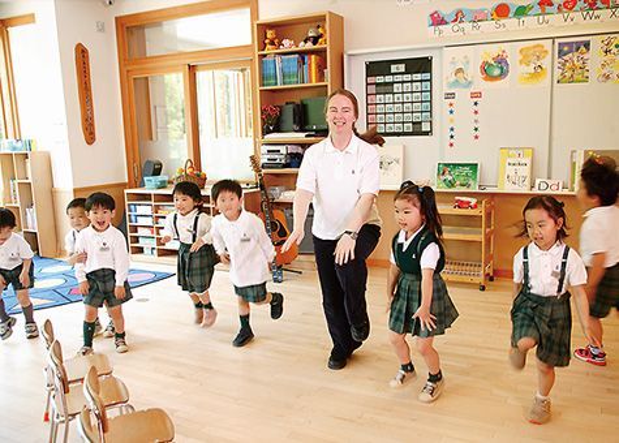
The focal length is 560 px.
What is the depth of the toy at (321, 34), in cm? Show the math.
Edges: (321, 25), (322, 44)
Physical size ≈ 18.5 cm
Size in the image = sqrt((322 - 321)^2 + (44 - 25)^2) = 19 px
Depth = focal length * physical size / size in the image = 560 * 18.5 / 19 = 545.3 cm
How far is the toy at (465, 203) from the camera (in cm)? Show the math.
Edges: (454, 202), (477, 202)
Physical size ≈ 20.1 cm
Size in the image = 477 - 454 = 23 px
Depth = focal length * physical size / size in the image = 560 * 20.1 / 23 = 489.4 cm
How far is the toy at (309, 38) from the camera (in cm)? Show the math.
Edges: (317, 27), (304, 47)
Physical size ≈ 22.8 cm
Size in the image = sqrt((317 - 304)^2 + (47 - 27)^2) = 24 px
Depth = focal length * physical size / size in the image = 560 * 22.8 / 24 = 532.0 cm
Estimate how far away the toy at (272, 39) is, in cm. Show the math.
Edges: (271, 29), (271, 50)
Physical size ≈ 20.7 cm
Size in the image = 50 - 29 = 21 px
Depth = focal length * physical size / size in the image = 560 * 20.7 / 21 = 552.0 cm
